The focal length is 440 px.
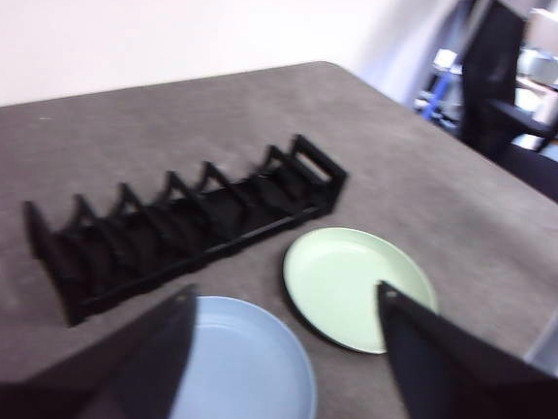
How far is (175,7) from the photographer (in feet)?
2.64

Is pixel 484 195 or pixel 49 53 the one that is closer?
pixel 49 53

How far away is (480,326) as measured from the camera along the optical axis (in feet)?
1.93

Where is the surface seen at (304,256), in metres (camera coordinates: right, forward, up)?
(0.035, 0.603, -0.065)

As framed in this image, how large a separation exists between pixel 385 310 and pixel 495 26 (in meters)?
1.81

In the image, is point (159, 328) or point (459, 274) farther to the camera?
point (459, 274)

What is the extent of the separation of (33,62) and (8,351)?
47.8 centimetres

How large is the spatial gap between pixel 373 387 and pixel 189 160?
43.9 centimetres

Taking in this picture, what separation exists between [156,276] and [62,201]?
0.615 feet

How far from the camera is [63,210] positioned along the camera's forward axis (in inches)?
22.61

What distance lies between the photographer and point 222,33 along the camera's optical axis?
3.003 feet

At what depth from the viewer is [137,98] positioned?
82.2 cm

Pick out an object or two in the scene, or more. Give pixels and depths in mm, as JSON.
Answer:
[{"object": "blue plate", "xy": [246, 372], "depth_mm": 459}, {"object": "rack", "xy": [177, 221], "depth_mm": 568}]

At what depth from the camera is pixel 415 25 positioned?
1.41 meters

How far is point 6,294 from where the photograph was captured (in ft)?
1.54

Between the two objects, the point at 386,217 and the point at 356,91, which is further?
the point at 356,91

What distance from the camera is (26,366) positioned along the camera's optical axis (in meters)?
0.42

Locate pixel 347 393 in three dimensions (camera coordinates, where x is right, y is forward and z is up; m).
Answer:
(0.073, 0.471, -0.196)
